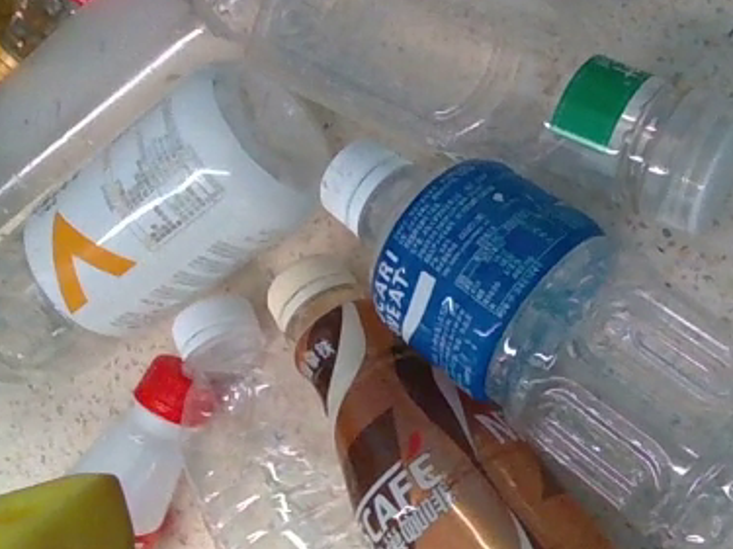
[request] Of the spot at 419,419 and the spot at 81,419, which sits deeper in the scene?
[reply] spot at 81,419
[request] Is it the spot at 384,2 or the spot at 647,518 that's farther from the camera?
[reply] spot at 384,2
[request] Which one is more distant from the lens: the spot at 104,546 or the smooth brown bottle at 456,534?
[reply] smooth brown bottle at 456,534
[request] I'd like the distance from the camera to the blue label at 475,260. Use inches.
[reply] 8.2
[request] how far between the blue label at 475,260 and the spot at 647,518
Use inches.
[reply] 3.1
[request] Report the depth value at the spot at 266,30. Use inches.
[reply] 10.3
